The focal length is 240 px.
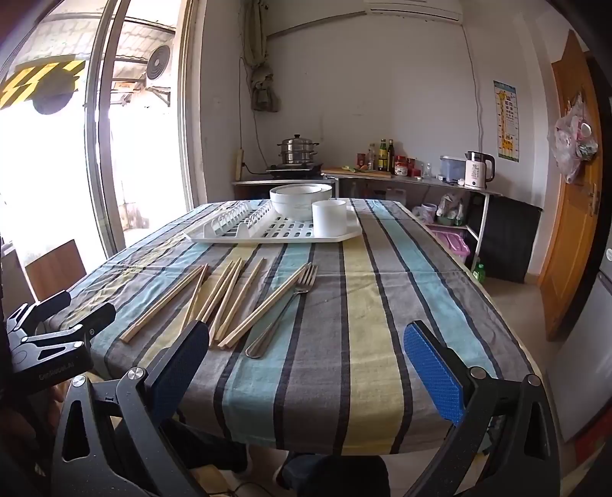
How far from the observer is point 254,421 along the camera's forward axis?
0.503ft

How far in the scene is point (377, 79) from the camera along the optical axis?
1.382 m

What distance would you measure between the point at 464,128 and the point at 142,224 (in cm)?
396.4

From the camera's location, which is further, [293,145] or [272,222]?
[293,145]

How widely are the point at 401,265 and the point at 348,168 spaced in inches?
46.63

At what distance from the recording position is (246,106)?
1518 mm

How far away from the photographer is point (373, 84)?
141.3 centimetres

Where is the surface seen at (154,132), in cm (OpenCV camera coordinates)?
(-185.1, -153.9, 217.1)

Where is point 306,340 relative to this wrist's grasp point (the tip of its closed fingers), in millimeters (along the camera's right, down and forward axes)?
(2, 46, 94)

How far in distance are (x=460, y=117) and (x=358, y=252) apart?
1.758 metres

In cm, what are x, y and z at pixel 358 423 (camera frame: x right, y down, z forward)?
(4.1, 12.7, 14.3)

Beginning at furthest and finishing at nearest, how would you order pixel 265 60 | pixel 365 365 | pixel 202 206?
1. pixel 265 60
2. pixel 202 206
3. pixel 365 365

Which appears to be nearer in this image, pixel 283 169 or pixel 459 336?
pixel 459 336

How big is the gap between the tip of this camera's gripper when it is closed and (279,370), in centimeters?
8.8

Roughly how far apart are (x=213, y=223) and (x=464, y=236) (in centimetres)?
177.3

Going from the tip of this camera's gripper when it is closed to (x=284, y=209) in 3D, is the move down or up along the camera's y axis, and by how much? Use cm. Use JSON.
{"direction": "up", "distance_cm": 14.6}

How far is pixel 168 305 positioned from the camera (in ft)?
0.895

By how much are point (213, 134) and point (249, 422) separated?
5.133 feet

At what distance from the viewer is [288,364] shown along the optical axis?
0.638 feet

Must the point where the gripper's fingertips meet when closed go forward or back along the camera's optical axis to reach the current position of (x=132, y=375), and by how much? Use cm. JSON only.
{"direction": "back", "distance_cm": 7.1}

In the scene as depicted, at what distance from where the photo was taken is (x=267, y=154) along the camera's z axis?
6.197ft

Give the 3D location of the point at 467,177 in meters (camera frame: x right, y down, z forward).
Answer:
(1.014, -0.489, 1.146)

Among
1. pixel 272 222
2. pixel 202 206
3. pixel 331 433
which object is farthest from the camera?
pixel 202 206

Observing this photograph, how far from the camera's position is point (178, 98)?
1081 mm

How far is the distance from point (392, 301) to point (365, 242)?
0.629ft

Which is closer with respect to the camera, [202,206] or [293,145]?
[202,206]

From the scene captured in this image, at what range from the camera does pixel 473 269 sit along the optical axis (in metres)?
1.302
